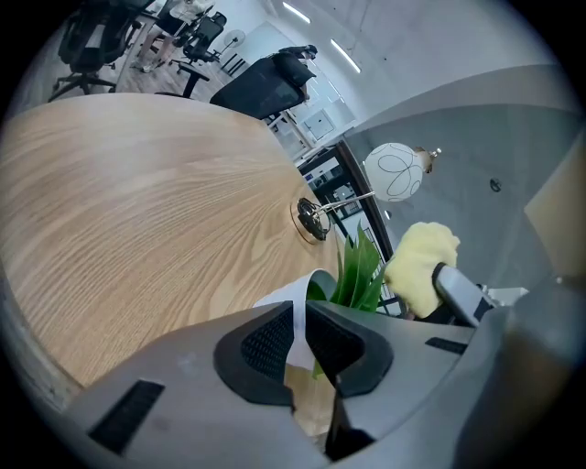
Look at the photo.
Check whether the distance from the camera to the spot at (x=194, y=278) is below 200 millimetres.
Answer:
yes
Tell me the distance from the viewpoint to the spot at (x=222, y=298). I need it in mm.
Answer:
136 millimetres
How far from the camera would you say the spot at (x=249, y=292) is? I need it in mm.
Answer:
168 millimetres
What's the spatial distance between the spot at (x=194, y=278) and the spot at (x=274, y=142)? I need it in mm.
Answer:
597 millimetres
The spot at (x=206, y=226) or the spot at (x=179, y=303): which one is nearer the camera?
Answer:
the spot at (x=179, y=303)
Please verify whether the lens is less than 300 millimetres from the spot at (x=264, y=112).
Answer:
no
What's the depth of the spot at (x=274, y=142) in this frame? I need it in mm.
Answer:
527 millimetres
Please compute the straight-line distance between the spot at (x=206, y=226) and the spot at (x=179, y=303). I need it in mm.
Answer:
93 millimetres
